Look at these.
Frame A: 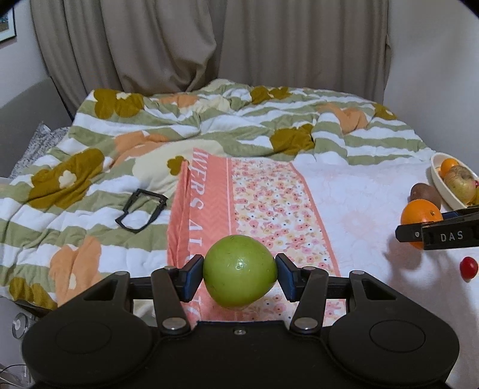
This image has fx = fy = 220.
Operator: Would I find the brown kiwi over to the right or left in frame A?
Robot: right
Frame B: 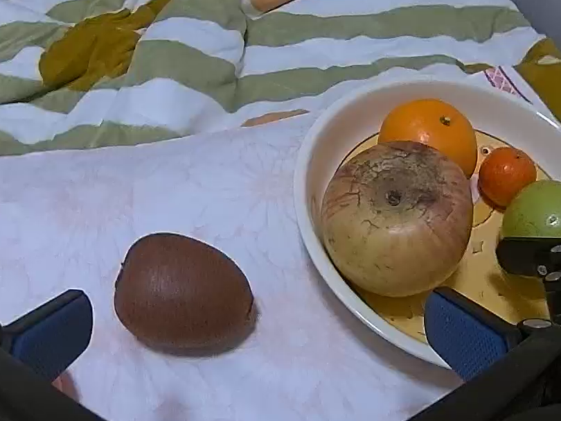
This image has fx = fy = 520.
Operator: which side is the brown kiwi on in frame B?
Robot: left
